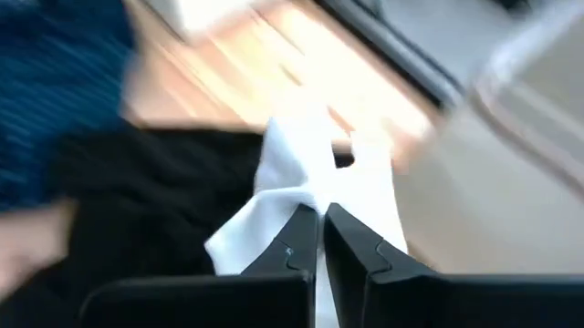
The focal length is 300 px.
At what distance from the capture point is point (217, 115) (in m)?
0.344

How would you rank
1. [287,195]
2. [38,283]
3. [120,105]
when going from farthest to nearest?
[120,105], [38,283], [287,195]

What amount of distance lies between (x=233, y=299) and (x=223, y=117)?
1.074 ft

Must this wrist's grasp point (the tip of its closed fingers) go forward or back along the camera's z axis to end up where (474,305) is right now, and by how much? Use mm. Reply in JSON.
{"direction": "back", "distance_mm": 73}

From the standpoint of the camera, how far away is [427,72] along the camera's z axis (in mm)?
429

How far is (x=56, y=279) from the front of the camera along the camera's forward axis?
223 mm

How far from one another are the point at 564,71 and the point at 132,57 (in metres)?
0.509

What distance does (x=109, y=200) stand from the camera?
9.01 inches

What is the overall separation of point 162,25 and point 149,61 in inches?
2.51

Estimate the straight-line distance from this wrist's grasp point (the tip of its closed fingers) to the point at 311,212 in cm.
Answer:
1.7

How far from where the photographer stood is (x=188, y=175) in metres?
0.254

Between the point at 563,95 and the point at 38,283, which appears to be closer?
the point at 38,283

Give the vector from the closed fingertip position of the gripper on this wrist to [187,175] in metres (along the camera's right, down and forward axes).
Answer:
(-0.106, -0.010, 0.145)

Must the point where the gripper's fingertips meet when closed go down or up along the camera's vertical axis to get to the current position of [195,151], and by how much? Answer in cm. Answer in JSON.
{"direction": "up", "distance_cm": 3.1}

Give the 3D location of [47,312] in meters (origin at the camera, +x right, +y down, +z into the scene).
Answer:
(-0.178, 0.105, 0.208)

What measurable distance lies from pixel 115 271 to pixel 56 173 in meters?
0.108

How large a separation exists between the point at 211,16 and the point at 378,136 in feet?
0.863

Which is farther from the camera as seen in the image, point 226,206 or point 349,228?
point 226,206

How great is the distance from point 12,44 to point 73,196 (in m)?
0.173

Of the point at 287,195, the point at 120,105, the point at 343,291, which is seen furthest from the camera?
the point at 120,105

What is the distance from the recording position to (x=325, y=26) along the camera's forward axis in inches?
17.64

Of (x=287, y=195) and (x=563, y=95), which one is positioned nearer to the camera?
(x=287, y=195)

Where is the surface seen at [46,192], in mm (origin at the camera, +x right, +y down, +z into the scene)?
(-217, 24, 252)

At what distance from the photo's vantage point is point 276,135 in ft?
0.413

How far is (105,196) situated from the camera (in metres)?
0.232

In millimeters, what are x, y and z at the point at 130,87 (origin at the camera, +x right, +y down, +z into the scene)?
(-192, -90, 338)

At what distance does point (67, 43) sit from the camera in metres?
0.288
